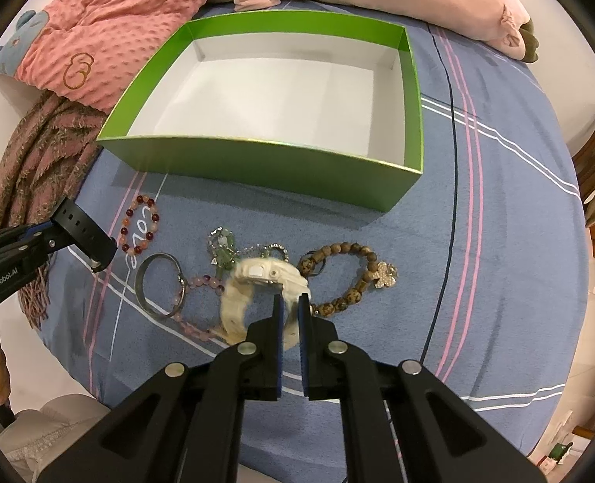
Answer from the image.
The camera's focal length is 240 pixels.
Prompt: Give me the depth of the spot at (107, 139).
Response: 15.0 cm

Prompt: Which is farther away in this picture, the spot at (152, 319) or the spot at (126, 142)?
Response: The spot at (152, 319)

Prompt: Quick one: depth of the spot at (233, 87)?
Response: 23.7 cm

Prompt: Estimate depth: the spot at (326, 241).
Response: 19.5 cm

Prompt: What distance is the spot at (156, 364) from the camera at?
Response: 18.0 cm

